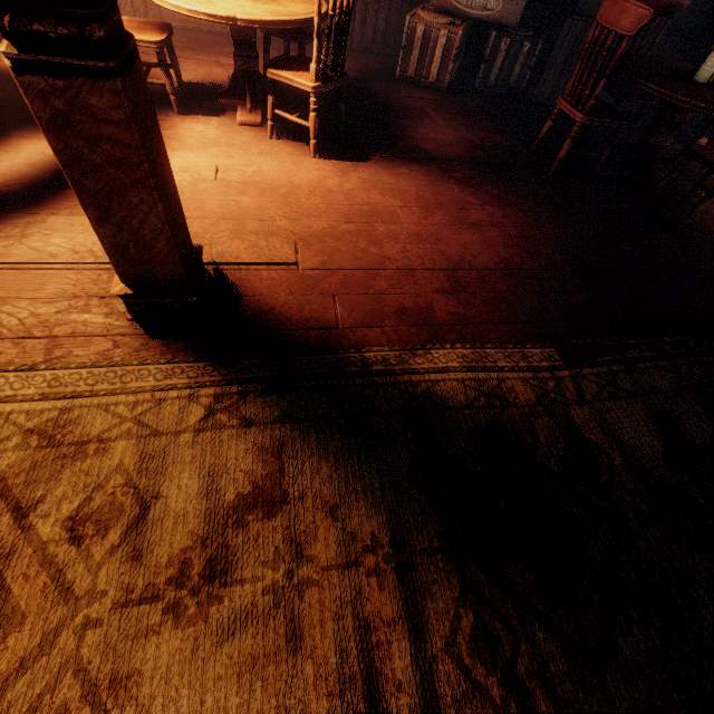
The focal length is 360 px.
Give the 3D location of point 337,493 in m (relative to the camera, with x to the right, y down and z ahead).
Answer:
(-0.08, 0.55, 1.43)

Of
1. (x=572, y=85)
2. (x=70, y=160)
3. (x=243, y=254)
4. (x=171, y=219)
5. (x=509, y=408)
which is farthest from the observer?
(x=572, y=85)

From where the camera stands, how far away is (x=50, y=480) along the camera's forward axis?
1.33 meters

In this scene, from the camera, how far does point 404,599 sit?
125cm

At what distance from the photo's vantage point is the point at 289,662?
111cm

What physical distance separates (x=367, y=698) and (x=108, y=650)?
2.61 feet

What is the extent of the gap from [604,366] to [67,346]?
9.25ft

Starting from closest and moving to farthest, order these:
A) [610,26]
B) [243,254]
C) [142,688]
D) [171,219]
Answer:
1. [142,688]
2. [171,219]
3. [243,254]
4. [610,26]

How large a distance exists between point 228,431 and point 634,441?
6.35ft

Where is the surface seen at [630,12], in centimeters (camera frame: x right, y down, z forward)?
(198, -249, 258)

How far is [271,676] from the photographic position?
109 cm

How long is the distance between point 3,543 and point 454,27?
574 centimetres

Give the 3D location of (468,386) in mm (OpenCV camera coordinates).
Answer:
(569, 152, 1830)

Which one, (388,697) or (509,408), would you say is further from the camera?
(509,408)

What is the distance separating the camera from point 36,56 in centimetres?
101

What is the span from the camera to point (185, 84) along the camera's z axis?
3627 mm

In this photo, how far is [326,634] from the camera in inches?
45.8

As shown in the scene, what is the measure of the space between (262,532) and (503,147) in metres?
4.19

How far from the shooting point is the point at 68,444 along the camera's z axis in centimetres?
141

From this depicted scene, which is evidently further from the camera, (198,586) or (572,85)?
(572,85)

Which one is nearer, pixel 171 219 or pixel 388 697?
pixel 388 697

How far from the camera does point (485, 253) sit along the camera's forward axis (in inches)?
102

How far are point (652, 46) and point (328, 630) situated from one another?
5801mm
